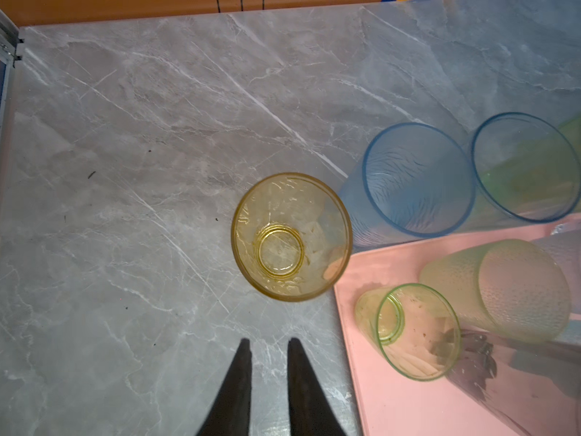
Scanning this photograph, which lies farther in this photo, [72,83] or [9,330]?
[72,83]

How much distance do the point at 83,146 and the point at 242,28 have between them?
278mm

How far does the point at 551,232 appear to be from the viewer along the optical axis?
340 millimetres

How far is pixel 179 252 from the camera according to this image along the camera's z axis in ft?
0.94

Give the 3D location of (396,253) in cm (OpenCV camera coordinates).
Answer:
(12.8, 4.1, 31.3)

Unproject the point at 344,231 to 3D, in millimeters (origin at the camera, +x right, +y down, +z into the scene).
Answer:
(36, 9, 175)

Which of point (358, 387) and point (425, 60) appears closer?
point (358, 387)

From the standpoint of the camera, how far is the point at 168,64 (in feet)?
1.11

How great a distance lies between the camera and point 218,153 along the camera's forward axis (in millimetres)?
319

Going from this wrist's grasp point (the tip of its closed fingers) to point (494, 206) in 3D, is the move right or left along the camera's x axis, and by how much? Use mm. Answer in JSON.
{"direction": "right", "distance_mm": 153}

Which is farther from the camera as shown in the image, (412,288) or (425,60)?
(425,60)

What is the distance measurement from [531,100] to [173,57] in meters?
0.53

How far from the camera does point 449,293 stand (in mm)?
244

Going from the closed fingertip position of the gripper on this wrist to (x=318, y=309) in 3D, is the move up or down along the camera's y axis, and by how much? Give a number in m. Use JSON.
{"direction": "down", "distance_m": 0.051}

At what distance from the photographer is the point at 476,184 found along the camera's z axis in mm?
187

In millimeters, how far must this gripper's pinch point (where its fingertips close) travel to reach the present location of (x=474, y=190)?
179

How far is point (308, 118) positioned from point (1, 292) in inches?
16.75

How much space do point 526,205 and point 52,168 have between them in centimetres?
51.4

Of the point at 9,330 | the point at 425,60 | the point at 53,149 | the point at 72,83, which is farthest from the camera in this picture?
the point at 425,60

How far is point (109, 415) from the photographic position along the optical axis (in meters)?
0.25

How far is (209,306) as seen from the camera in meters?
0.28

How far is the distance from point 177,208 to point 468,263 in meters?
0.31

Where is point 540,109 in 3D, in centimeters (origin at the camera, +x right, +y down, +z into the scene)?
(36.2, -14.8, 38.4)

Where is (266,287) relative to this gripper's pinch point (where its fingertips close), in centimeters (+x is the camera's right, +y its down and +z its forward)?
(-0.9, -0.6, 6.5)

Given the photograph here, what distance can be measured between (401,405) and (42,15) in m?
0.70

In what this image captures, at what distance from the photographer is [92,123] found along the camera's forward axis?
0.31m

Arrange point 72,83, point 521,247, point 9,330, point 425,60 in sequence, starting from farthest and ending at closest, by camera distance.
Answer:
1. point 425,60
2. point 72,83
3. point 9,330
4. point 521,247
